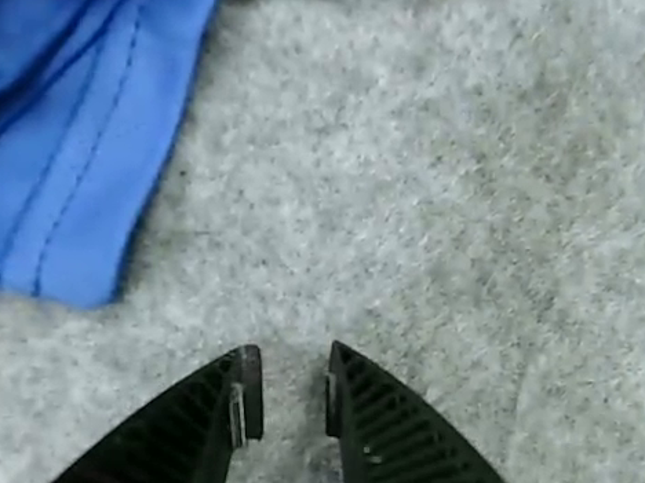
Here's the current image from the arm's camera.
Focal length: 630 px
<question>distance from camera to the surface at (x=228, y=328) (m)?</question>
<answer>0.120m</answer>
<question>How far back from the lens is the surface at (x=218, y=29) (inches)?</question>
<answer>4.4in</answer>
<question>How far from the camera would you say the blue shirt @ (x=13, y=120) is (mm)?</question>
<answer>101mm</answer>
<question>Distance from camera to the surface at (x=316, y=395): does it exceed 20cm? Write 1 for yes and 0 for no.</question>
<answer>0</answer>
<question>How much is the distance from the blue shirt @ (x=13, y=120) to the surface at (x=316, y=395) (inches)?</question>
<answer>3.0in</answer>
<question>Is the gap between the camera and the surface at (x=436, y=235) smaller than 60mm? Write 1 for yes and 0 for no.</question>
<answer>0</answer>
